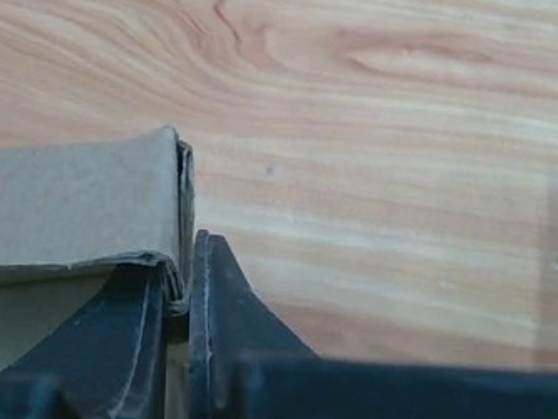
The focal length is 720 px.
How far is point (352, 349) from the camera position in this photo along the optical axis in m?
0.191

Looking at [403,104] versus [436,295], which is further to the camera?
[403,104]

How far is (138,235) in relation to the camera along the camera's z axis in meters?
0.102

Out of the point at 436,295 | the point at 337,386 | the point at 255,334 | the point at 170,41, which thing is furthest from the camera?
the point at 170,41

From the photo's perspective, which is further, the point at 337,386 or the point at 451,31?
the point at 451,31

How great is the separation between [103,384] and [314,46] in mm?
172

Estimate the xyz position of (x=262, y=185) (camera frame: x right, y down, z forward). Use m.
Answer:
(-0.005, -0.007, 0.207)

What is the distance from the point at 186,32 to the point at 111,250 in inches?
5.47

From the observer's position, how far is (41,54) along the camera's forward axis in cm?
21.3

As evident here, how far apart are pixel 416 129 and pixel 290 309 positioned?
6.9cm

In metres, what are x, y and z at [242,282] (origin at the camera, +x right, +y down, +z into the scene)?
(-0.006, 0.012, 0.117)

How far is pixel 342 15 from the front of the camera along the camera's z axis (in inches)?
9.32

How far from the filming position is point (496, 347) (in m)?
0.198

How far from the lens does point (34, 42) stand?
214 millimetres

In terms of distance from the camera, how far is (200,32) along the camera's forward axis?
225 millimetres

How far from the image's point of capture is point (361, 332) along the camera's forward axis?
194 mm

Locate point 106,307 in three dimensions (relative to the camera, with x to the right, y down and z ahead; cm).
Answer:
(-2.5, 1.4, 10.2)

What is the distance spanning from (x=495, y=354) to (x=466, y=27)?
107mm

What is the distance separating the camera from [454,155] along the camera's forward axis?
22.1 centimetres

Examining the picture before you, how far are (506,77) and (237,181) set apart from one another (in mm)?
94

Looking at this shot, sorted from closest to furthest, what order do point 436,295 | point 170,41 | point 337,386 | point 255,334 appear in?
point 337,386 < point 255,334 < point 436,295 < point 170,41

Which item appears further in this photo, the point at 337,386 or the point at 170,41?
the point at 170,41
